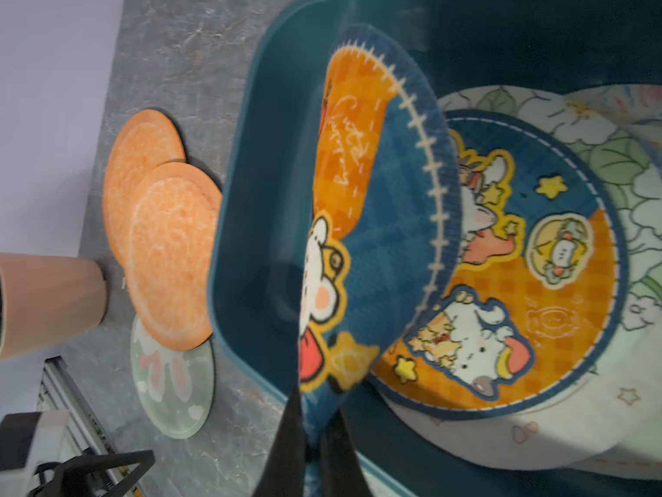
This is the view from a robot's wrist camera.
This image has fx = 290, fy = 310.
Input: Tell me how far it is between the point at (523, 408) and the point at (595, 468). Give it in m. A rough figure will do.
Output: 0.05 meters
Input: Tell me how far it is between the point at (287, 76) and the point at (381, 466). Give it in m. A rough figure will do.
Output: 0.25 meters
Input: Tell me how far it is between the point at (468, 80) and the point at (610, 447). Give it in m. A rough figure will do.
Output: 0.21 meters
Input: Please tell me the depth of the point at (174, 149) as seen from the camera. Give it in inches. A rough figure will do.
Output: 14 inches
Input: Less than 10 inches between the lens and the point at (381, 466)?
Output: yep
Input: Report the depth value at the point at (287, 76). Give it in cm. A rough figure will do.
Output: 22 centimeters
